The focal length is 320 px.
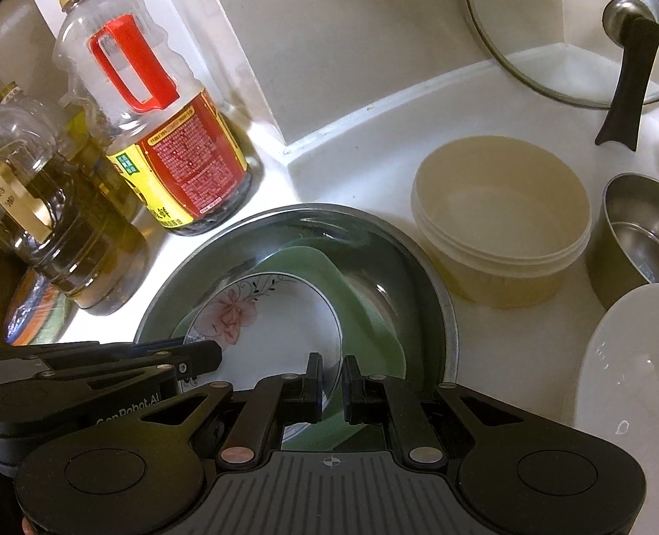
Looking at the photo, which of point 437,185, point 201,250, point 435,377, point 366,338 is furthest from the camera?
point 201,250

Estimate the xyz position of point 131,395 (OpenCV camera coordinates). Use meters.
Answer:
(-0.066, 0.042, 0.087)

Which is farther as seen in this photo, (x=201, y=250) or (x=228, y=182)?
(x=228, y=182)

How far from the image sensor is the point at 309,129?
239mm

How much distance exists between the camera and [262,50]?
18.2cm

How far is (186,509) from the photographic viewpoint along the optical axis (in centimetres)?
3.7

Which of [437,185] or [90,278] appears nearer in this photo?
[437,185]

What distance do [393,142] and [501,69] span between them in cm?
17.2

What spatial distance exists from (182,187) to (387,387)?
24.4 centimetres

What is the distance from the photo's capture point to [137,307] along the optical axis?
0.899ft

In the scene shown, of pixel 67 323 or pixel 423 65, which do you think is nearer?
pixel 423 65

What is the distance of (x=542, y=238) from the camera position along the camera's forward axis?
0.194 metres

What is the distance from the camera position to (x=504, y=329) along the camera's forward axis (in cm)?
16.7

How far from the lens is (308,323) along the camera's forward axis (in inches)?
6.52

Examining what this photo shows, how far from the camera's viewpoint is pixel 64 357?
12.3 centimetres

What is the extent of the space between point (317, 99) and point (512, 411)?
9.31 inches

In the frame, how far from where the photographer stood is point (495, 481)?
0.142 ft

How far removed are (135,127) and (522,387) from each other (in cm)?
32.2

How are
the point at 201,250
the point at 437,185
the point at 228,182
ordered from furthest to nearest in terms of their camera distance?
the point at 228,182 → the point at 201,250 → the point at 437,185

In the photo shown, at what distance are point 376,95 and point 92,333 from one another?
367 mm

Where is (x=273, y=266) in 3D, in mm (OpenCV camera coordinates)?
(-38, -1, 219)

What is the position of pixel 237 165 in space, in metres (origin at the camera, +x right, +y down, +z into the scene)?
(-0.087, -0.097, 0.289)

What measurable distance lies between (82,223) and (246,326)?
19.6cm
